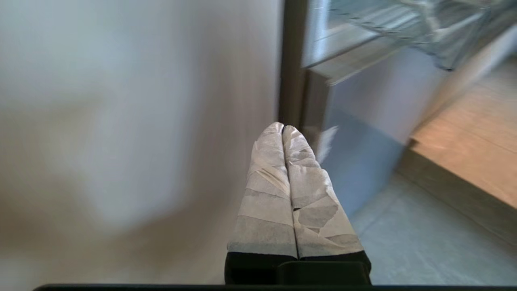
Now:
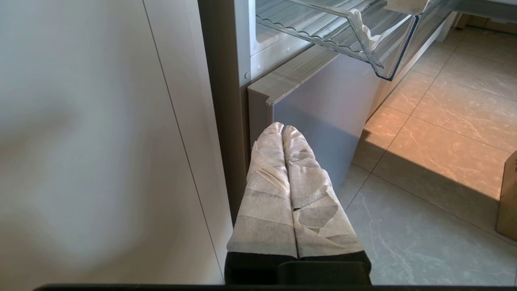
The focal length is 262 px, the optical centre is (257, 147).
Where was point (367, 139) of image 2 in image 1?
[414, 148]
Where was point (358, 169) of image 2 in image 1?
[400, 177]
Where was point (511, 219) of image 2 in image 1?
out of view
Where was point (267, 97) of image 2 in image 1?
[327, 78]
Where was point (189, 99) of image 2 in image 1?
[261, 71]
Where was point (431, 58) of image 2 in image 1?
[501, 74]
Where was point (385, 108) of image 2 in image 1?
[439, 120]
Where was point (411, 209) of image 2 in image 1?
[453, 226]
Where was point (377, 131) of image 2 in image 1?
[425, 142]
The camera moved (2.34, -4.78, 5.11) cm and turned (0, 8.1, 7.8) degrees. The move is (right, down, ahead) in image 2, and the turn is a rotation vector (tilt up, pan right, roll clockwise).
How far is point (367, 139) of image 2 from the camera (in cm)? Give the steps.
Match in image 1: (414, 148)
Lens distortion: small
With the camera's turn undone = (414, 148) rotated by (0, -8.1, -7.8) degrees = (366, 130)
Disparity in y = 130 - 139 = -9 px, too small to triangulate
Estimated depth: about 148.1 cm
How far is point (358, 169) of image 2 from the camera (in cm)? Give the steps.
Match in image 1: (400, 177)
Lens distortion: small
With the camera's turn undone = (400, 177) rotated by (0, -8.1, -7.8) degrees = (358, 159)
Disparity in y = 159 - 169 = -10 px
Pixels from centre = 159 - 147 = 12 px
Depth = (focal length * move down - pixels from centre * move ahead) / disparity = (262 * (-4.78) - 12 * 5.11) / (-10) = (-1252.36 - 61.32) / (-10) = -1313.68 / (-10) = 131.4 cm
